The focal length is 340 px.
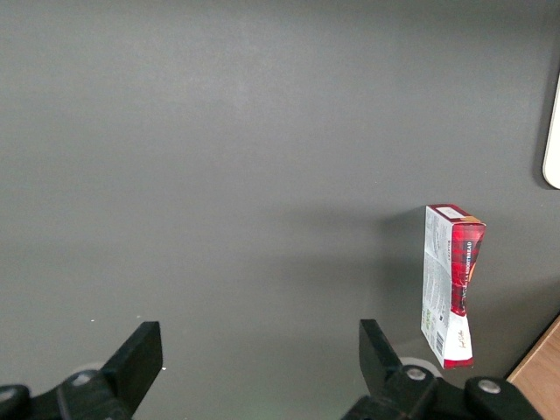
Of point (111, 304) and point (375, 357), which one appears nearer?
point (375, 357)

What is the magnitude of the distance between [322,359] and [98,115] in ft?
1.74

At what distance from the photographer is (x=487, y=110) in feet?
1.56

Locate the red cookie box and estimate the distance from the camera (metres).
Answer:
(451, 283), 0.438 metres

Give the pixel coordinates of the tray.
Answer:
[553, 141]

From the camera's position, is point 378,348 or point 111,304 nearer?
point 378,348

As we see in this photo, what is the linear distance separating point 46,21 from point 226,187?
0.33 metres

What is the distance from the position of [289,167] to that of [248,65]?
15.4cm

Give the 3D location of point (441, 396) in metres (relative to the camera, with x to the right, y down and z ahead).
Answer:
(0.046, 0.053, 0.098)

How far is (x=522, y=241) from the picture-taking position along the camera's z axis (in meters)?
0.52

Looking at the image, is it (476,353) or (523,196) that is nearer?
(523,196)

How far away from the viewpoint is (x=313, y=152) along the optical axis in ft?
1.63

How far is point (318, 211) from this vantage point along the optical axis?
520mm

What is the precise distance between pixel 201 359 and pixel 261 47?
513 mm

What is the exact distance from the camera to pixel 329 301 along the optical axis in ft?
1.82

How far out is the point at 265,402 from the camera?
2.002ft

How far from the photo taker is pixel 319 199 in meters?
0.52

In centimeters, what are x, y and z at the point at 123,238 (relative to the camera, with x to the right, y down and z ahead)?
(-25.5, 3.8, 54.3)

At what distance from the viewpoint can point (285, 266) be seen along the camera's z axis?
544 millimetres
